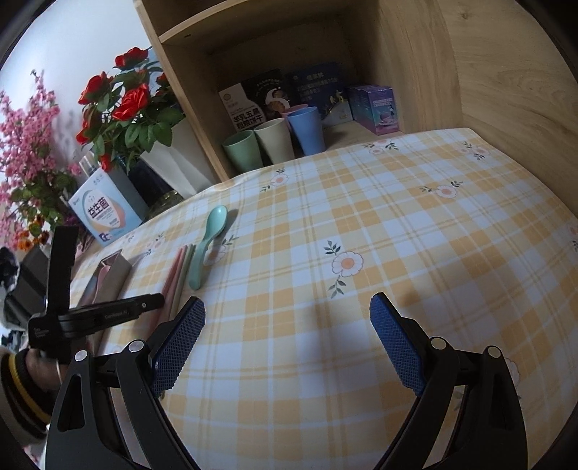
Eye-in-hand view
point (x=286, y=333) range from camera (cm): 17.5
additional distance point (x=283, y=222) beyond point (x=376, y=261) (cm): 9.5
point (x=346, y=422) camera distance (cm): 10.6
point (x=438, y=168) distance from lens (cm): 26.4
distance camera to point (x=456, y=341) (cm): 11.4
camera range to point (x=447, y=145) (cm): 29.9
